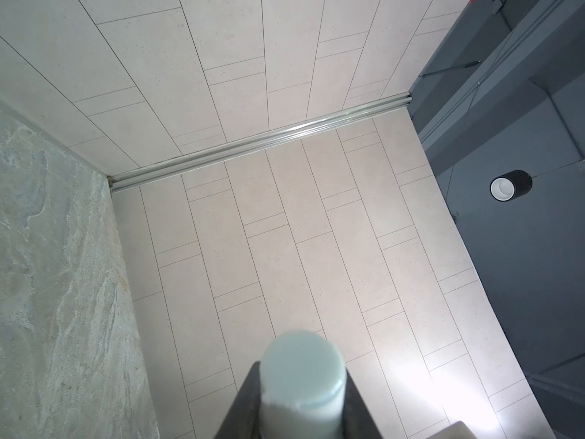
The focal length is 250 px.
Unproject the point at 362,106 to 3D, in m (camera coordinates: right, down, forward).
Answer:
(0.228, -0.340, 0.816)

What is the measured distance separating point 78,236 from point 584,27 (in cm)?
286.6

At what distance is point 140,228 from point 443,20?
932 millimetres

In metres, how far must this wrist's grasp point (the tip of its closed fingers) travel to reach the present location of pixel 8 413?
0.409

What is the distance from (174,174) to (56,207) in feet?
1.053

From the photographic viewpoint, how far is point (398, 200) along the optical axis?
783 mm

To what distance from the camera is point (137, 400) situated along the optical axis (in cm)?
49.2

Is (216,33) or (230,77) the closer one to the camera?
(216,33)

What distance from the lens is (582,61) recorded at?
1.852m

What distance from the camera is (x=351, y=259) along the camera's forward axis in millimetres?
726

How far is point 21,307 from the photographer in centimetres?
33.0

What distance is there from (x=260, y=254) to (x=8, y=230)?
48.2 centimetres

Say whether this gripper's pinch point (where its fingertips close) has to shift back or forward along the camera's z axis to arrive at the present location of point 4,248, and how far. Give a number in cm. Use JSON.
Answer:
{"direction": "forward", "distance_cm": 24.6}

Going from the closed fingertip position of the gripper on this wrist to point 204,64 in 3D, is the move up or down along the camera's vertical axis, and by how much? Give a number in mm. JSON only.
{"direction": "up", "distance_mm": 346}

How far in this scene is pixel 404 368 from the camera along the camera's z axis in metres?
0.660

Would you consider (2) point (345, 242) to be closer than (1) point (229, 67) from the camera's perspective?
No

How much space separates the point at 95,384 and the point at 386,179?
0.840 m

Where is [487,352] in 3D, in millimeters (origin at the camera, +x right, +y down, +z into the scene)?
(565, 358, 686)

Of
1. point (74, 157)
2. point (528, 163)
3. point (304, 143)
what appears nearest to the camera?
point (74, 157)

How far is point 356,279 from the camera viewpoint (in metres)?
0.712

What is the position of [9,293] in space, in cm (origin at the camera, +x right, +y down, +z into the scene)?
(-37.7, 9.2, 32.1)

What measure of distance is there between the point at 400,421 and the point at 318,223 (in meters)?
0.545

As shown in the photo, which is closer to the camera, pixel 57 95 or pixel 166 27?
pixel 166 27

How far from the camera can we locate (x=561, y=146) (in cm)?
206.6

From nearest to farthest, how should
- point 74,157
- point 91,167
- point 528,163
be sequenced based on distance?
point 74,157 → point 91,167 → point 528,163

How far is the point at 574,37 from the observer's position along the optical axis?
5.692 ft

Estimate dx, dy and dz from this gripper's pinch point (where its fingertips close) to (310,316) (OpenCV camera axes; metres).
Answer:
(0.052, 0.201, 0.586)
